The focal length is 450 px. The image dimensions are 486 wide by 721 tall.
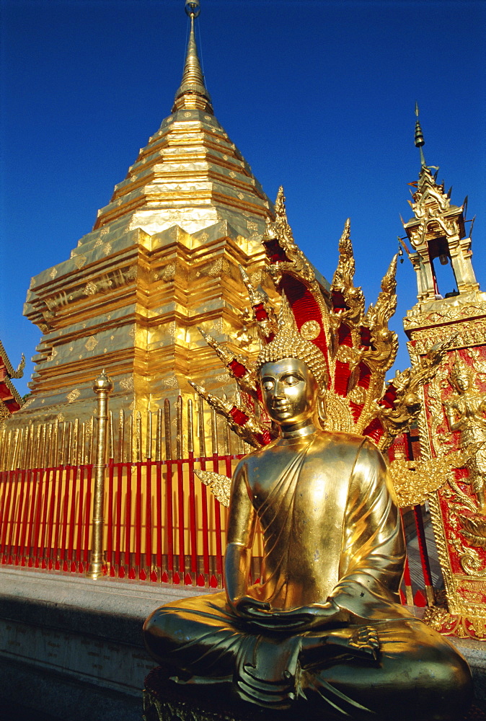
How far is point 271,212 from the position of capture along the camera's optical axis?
10562 millimetres

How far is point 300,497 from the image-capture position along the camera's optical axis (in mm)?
2408

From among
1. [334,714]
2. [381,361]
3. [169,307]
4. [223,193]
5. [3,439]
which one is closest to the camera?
[334,714]

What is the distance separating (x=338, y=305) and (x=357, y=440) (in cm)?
111

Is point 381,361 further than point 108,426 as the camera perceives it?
No

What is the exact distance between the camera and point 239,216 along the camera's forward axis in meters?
9.23

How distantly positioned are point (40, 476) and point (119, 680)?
2773 millimetres

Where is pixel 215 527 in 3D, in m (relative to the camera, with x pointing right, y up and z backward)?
(-0.26, -1.55, -4.18)

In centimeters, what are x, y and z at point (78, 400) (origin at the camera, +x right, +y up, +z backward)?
(-261, -64, -716)

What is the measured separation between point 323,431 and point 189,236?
6.13m

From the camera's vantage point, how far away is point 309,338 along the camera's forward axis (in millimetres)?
3562

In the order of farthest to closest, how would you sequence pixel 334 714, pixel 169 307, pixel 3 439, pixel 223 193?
pixel 223 193
pixel 169 307
pixel 3 439
pixel 334 714

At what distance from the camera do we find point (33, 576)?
4633 mm

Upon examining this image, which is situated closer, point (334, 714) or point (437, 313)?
point (334, 714)

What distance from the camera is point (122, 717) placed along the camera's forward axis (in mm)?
3107

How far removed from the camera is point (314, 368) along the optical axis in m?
2.75

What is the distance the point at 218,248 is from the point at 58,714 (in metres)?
6.33

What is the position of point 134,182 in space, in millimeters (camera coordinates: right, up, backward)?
(-2552, 4197, -10562)

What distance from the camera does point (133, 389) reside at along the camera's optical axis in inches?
261

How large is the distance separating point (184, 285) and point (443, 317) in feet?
16.4

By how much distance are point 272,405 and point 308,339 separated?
1067 millimetres

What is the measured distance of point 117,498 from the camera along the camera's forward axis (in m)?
4.66

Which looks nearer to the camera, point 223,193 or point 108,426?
point 108,426
